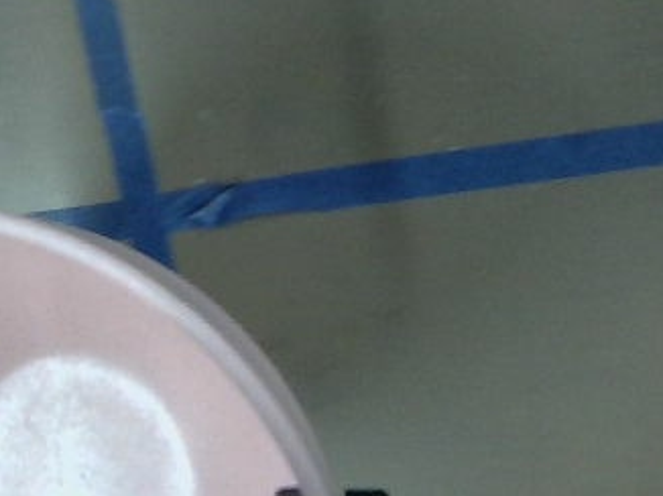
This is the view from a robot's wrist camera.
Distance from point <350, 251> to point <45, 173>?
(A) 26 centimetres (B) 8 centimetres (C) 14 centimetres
B
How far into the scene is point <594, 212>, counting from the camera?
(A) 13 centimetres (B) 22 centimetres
B
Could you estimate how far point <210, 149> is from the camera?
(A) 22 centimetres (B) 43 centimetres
A
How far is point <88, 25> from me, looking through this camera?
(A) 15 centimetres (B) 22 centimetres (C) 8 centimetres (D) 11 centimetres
B
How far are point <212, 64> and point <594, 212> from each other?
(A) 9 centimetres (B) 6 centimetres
A
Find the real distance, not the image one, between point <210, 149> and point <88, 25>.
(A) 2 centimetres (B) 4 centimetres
B
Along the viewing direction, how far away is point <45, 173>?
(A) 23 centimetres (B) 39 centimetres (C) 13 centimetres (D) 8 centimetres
A
